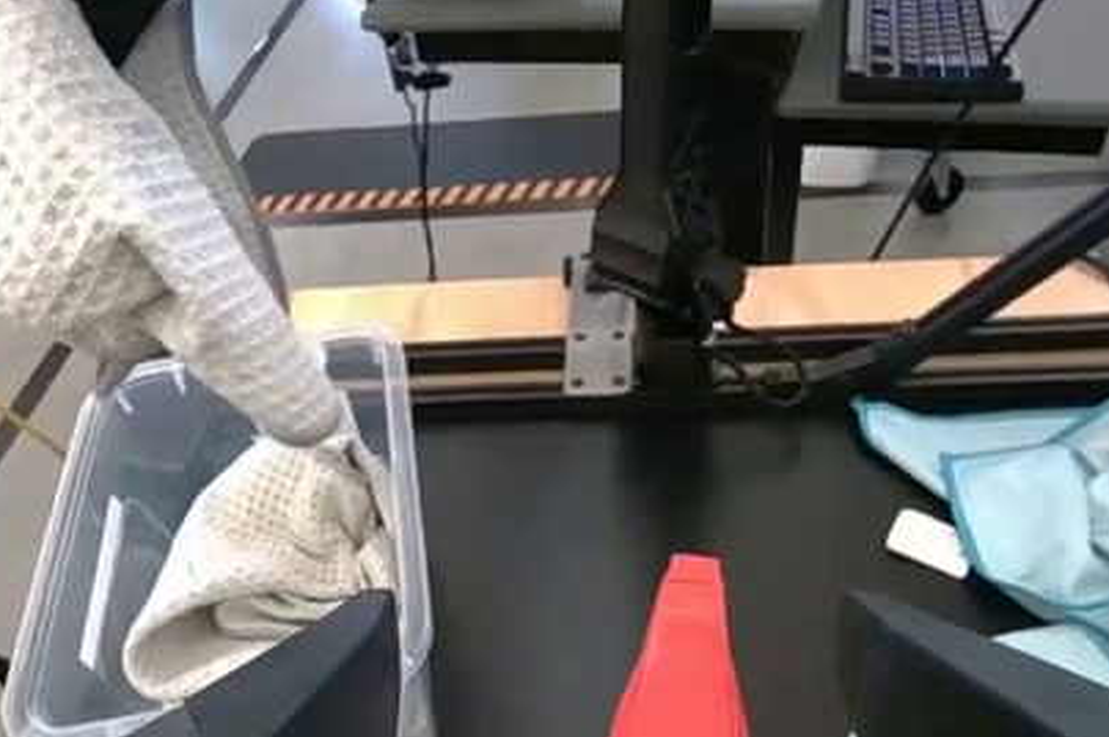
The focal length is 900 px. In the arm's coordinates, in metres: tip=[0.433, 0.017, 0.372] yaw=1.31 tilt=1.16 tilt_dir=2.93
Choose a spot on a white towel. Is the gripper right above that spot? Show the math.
White towel: pixel (72, 180)
Spot straight below the gripper: below the picture
Offset right in the picture ≈ -0.149 m
Offset up in the picture ≈ 0.182 m
Picture right, in the arm's axes = (cos(yaw), sin(yaw)) = (cos(1.31), sin(1.31)) = (0.258, 0.966)
Picture up, in the arm's axes = (-sin(yaw), cos(yaw)) = (-0.966, 0.258)
Move = offset right × picture right + offset up × picture up = -0.149 × (0.258, 0.966) + 0.182 × (-0.966, 0.258) = (-0.214, -0.097) m
New position = tip + move = (0.433, 0.017) + (-0.214, -0.097) = (0.219, -0.080) m
Length of the move = √((-0.214)² + (-0.097)²) = 0.235 m
Lined up (within 0.02 m)? 0.235 ≥ 0.02, so no
